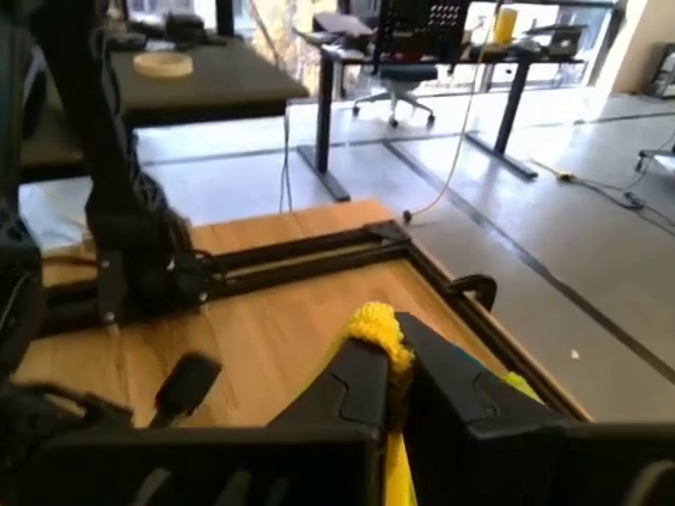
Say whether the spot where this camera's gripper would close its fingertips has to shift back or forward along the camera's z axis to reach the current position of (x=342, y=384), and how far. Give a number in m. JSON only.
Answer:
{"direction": "back", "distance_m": 0.039}

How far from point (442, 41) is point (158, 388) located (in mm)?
2141

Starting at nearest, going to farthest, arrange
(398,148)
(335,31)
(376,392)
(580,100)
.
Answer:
(376,392) < (335,31) < (398,148) < (580,100)

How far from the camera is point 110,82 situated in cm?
40.5

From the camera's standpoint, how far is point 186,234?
0.573m

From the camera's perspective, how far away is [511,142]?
353.5 cm

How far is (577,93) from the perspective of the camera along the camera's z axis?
4.732 meters

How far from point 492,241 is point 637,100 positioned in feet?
12.216

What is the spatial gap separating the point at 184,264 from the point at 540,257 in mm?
2107

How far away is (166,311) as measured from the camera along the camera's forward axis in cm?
56.8

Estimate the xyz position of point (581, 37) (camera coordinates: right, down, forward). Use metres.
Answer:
(1.406, -1.245, 2.562)

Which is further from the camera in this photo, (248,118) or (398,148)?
(398,148)

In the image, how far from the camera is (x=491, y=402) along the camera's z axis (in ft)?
0.208

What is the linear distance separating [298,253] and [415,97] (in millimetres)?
3637

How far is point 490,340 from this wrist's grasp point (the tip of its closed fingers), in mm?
488

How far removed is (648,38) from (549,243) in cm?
354.0

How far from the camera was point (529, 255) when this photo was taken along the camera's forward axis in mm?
2291

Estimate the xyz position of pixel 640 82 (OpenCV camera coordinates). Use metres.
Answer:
(3.250, -1.834, 4.738)

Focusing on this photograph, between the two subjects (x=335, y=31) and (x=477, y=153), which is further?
(x=477, y=153)

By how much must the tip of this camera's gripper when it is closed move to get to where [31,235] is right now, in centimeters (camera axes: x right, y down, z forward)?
(-18.5, -2.9, 14.9)

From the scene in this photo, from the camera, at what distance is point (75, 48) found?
370 mm

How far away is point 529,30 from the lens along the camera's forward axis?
2.656 metres

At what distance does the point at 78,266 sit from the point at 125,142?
26.4cm

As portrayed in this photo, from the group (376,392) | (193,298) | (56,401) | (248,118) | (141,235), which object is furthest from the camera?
(248,118)

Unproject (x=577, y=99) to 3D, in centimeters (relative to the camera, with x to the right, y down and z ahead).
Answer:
(244.7, -157.2, 454.5)

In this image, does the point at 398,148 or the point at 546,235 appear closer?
the point at 546,235

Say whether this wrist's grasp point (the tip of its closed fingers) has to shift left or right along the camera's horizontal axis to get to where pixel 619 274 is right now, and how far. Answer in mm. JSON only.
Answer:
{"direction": "right", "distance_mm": 1383}
